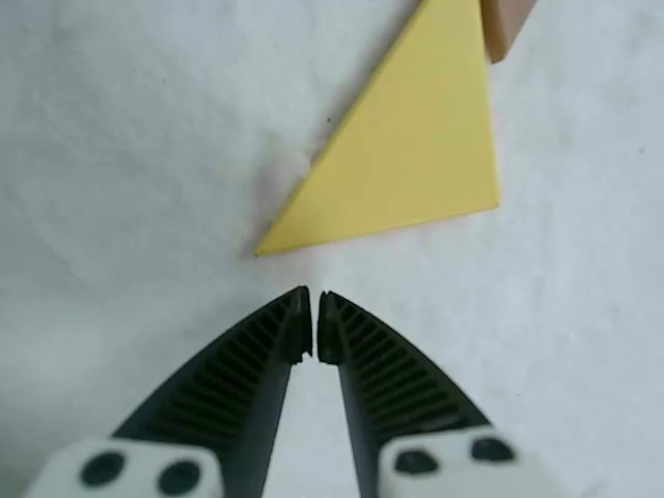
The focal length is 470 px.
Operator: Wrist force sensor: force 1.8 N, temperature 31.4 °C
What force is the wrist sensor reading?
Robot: 1.8 N
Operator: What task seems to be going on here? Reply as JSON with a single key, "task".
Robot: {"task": "picking up or arranging flat shaped pieces"}
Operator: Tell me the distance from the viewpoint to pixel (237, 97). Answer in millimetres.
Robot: 138 millimeters
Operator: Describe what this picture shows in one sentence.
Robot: A two-fingered gripper with dark, ridged fingertips is over a pale surface, with a flat yellow triangular piece in front of it and part of a brown piece at the top edge.
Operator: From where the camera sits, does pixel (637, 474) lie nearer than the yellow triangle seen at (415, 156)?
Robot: no
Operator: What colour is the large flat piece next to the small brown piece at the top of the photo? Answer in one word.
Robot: Yellow
